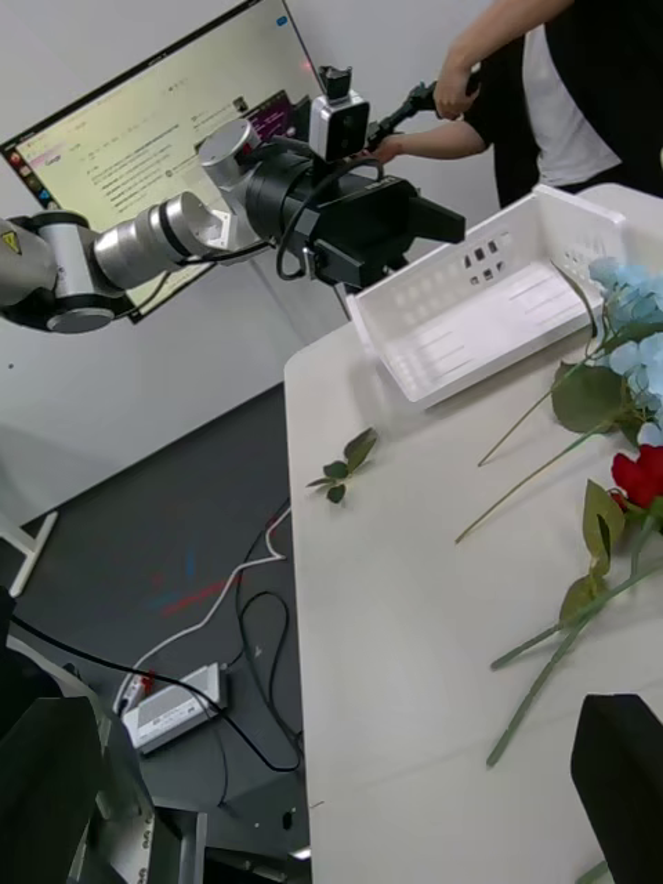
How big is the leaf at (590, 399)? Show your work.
True span ≈ 7.9 cm
Endpoints: (551, 396), (623, 402)
Apparent span = sqrt((623 - 551)^2 + (402 - 396)^2) = 72 px
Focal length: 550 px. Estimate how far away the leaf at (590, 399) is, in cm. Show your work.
Distance from the camera = focal length * true span / apparent span = 550 * 7.9 / 72 = 60.3 cm
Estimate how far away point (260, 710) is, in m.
1.49
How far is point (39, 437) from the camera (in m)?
2.84
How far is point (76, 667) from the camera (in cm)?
203.8
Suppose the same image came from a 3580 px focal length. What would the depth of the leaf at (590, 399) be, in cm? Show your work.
Distance from the camera = focal length * true span / apparent span = 3580 * 7.9 / 72 = 392.8 cm
